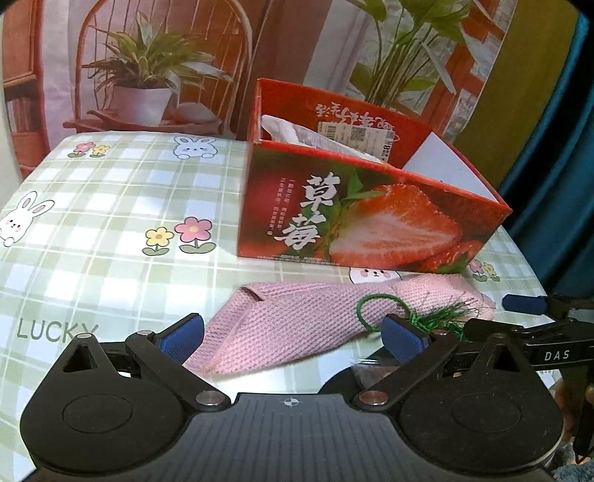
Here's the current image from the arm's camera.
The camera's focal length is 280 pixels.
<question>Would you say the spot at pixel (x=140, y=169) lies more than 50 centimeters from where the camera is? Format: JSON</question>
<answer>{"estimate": false}</answer>
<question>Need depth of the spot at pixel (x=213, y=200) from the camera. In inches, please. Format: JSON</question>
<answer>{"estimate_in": 12.6}</answer>
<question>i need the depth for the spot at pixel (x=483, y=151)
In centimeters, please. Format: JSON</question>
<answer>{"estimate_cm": 57.7}</answer>
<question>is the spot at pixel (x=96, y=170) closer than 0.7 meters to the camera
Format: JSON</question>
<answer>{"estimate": true}</answer>
